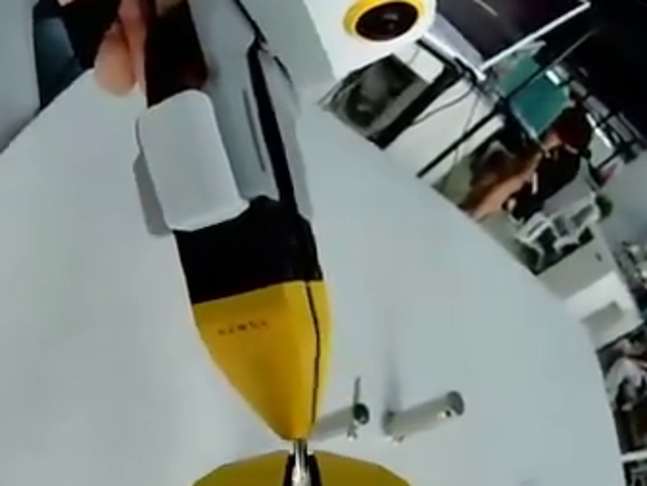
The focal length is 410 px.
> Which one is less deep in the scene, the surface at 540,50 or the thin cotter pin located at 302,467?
thin cotter pin located at 302,467
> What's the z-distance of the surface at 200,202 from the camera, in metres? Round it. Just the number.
0.08
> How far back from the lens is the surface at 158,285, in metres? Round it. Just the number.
0.24
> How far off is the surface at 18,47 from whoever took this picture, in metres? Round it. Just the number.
0.20
